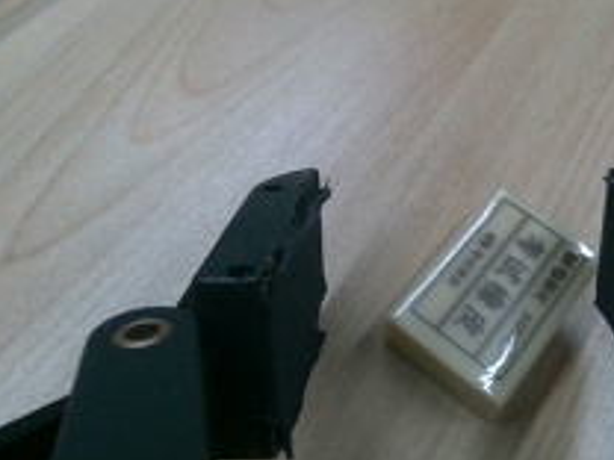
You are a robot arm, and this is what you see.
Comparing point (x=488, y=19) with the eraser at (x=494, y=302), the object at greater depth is point (x=488, y=19).
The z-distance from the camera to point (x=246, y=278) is three inches.
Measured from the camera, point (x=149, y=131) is five inches away.
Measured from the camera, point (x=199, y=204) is five inches away.
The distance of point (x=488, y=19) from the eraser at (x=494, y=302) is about three inches.
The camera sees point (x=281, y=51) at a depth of six inches.
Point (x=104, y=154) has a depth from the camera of five inches.
